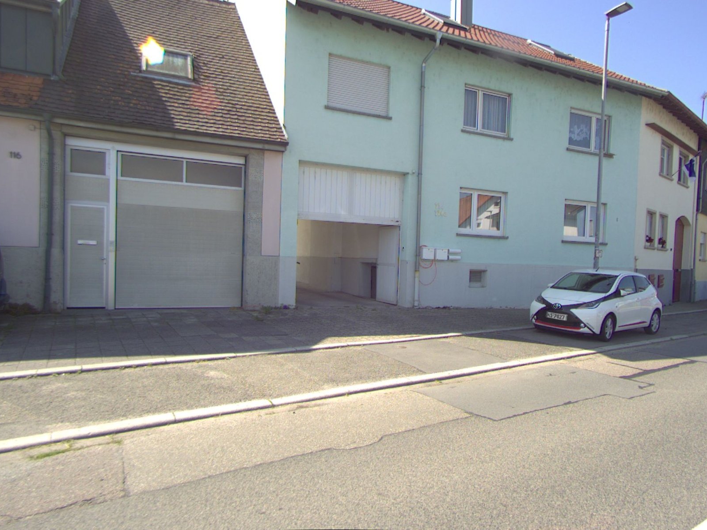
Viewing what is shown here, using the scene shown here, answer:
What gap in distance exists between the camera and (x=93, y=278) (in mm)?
9303

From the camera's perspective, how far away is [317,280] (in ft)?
52.0

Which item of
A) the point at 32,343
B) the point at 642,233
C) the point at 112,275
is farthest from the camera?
the point at 642,233

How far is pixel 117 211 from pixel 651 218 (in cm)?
1852

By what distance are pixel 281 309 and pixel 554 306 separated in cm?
604

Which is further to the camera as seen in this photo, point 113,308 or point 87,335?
point 113,308

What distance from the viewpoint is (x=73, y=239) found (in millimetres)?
9128

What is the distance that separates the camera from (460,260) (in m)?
12.8

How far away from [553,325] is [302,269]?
10564 mm

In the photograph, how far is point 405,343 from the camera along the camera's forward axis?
7.62 metres

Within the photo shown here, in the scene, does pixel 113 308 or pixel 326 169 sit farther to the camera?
pixel 326 169

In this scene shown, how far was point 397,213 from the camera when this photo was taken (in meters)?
12.2

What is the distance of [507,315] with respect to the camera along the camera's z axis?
37.3 feet

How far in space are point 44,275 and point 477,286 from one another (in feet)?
35.8

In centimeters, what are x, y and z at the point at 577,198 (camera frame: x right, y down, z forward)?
(747, -215, 1480)

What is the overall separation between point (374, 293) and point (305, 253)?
5363 millimetres

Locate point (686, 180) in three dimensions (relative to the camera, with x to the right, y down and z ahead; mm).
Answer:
(15206, -3693, 20421)

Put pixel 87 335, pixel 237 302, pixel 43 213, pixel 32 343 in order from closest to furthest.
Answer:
pixel 32 343 → pixel 87 335 → pixel 43 213 → pixel 237 302

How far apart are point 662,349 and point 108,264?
37.8ft

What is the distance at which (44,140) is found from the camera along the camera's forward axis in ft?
27.7

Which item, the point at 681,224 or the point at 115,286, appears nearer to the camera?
the point at 115,286

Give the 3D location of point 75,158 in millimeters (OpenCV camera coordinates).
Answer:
(-5900, -2170, 9052)

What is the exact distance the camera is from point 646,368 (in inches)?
271
